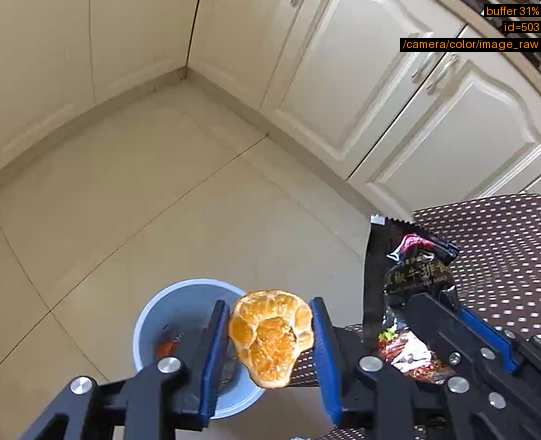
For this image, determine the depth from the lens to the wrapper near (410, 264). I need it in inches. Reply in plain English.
I'd estimate 5.0 in.
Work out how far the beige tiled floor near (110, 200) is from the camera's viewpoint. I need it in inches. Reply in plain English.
Maybe 31.8 in.
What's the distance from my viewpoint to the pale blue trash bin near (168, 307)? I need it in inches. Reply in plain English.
It's roughly 20.6 in from the lens.
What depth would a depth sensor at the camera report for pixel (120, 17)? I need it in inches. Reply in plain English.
I'd say 26.4 in.
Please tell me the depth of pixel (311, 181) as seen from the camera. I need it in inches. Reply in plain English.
Roughly 42.8 in from the viewpoint.
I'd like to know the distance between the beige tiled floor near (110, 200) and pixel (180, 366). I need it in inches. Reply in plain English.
The distance is about 34.2 in.
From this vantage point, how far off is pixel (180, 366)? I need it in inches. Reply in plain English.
Its depth is about 3.0 in.
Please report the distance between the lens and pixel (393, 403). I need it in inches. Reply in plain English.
I'd estimate 2.4 in.
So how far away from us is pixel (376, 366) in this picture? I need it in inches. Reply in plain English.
Roughly 2.9 in from the viewpoint.
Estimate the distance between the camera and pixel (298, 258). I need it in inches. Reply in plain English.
Maybe 35.7 in.
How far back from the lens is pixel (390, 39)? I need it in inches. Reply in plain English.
I'd estimate 24.6 in.
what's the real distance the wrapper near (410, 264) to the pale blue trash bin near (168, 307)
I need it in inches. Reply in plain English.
Around 19.4 in.
